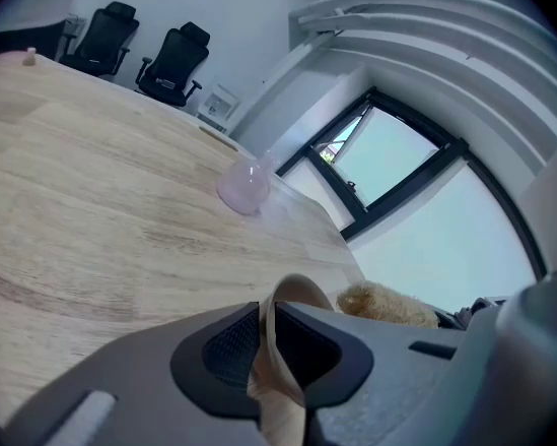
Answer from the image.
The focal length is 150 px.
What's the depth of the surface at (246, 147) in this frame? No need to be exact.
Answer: 65 in
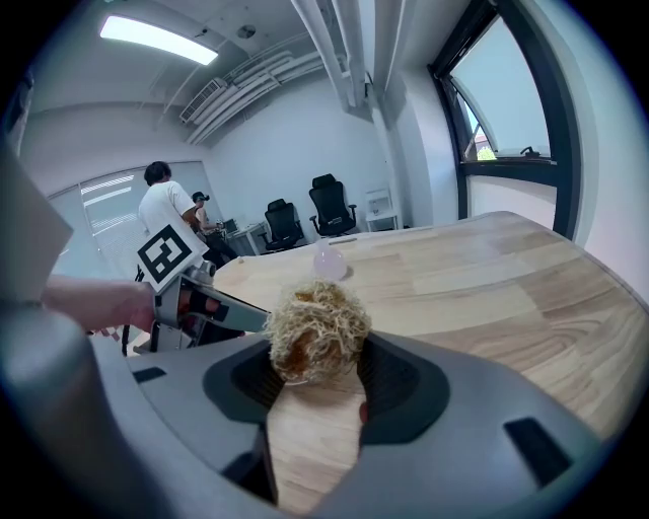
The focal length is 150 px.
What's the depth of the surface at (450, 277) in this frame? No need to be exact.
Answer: 9 in
